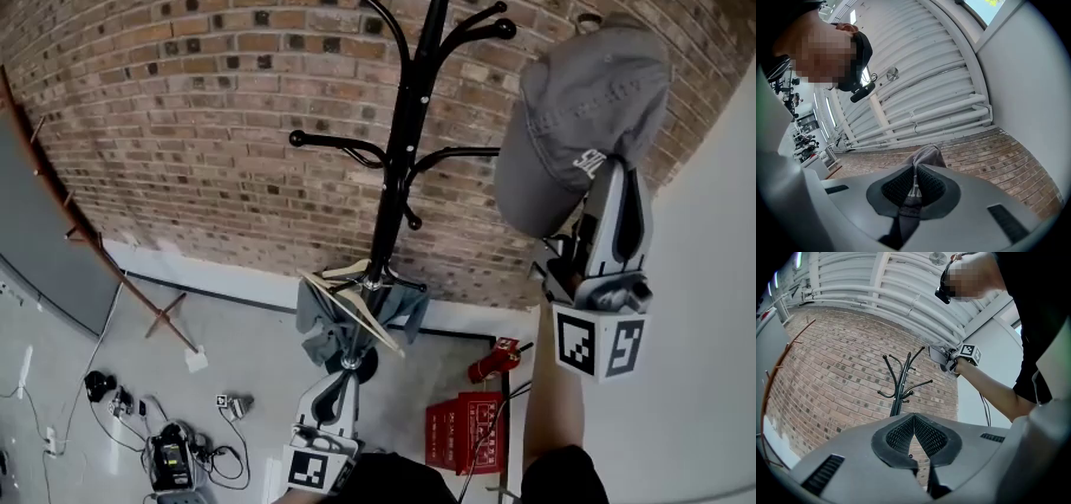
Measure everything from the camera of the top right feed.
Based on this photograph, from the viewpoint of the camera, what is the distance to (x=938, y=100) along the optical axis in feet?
3.919

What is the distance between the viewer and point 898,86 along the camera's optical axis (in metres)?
1.284

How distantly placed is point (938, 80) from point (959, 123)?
0.771 metres

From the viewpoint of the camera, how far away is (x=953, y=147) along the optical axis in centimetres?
83.5

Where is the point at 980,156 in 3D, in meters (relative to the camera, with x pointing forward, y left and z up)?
(0.535, -0.617, -0.276)

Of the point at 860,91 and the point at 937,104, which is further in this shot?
the point at 937,104

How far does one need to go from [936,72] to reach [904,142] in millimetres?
1315

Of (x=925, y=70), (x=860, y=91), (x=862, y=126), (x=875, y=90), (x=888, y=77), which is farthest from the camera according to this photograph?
(x=862, y=126)

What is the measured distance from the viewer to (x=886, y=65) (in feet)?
3.845

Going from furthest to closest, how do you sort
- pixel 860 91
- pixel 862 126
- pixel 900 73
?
1. pixel 862 126
2. pixel 900 73
3. pixel 860 91

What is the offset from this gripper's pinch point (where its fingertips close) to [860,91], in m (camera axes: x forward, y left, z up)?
(0.086, 0.168, 0.166)

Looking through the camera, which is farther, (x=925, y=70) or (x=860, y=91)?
(x=925, y=70)

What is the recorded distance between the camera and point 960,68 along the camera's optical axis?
91.5 cm

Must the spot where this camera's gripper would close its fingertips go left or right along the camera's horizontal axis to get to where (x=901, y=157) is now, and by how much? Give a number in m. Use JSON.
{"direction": "left", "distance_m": 0.187}

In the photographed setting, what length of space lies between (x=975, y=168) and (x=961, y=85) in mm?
1206

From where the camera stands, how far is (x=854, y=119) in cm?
202.6

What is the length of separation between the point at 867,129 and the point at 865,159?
0.947m

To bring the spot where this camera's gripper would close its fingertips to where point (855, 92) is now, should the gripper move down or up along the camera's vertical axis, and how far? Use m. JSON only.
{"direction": "up", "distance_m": 0.167}

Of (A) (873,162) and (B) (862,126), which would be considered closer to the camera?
(A) (873,162)

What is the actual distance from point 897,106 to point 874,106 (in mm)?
501

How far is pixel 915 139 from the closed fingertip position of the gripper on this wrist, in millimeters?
1069

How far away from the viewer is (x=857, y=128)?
6.993ft

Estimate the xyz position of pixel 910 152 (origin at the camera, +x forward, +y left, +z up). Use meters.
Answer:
(1.079, 0.065, -0.389)

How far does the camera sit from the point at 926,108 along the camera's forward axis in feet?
4.288

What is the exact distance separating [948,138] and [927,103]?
2.246ft

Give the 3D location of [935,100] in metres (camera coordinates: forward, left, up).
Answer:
(1.210, -0.366, 0.454)

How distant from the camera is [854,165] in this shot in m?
1.227
